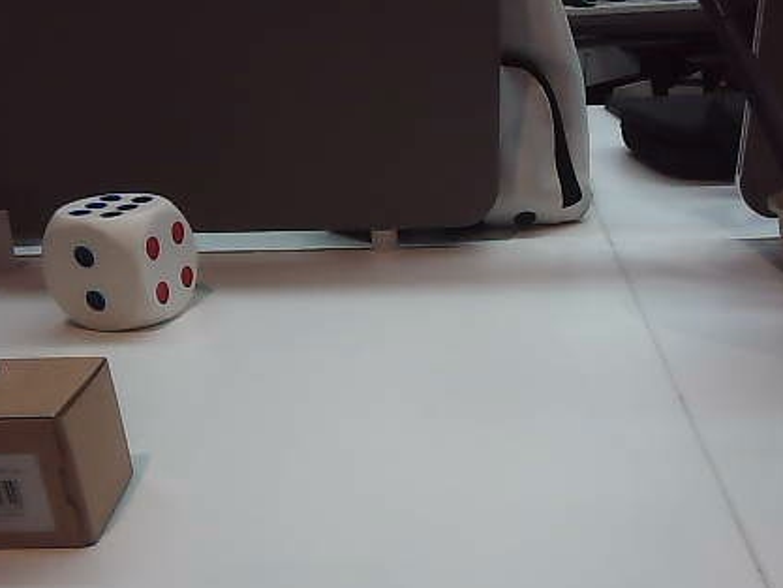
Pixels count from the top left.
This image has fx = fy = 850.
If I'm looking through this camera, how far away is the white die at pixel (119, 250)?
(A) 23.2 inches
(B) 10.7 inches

(A)

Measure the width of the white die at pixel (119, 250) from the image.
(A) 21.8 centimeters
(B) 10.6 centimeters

(B)

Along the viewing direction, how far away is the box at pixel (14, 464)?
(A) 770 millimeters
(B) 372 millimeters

(B)

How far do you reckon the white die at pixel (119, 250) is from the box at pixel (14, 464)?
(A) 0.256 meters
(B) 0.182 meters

(A)

